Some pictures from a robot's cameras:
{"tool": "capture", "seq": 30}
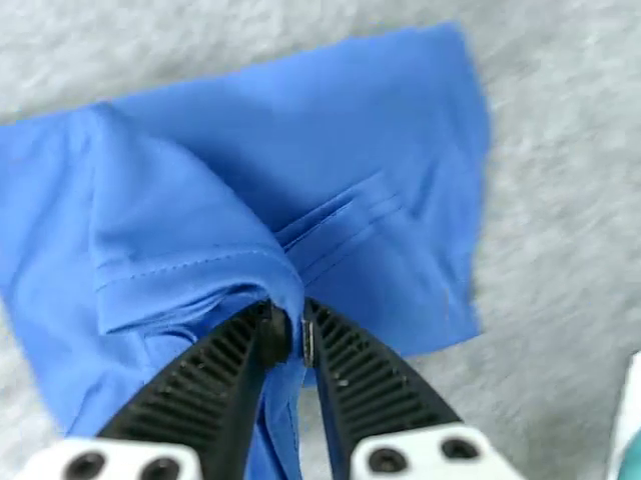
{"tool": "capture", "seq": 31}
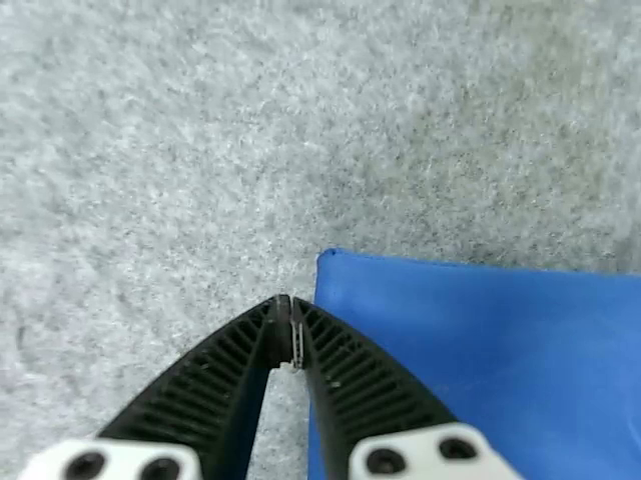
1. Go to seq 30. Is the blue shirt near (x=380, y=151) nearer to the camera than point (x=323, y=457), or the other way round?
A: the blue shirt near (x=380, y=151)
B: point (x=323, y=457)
A
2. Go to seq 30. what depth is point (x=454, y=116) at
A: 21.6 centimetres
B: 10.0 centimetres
A
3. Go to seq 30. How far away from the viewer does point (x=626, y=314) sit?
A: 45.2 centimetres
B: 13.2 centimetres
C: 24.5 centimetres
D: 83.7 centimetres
C
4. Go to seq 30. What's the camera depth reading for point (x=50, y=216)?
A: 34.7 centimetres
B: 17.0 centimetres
B
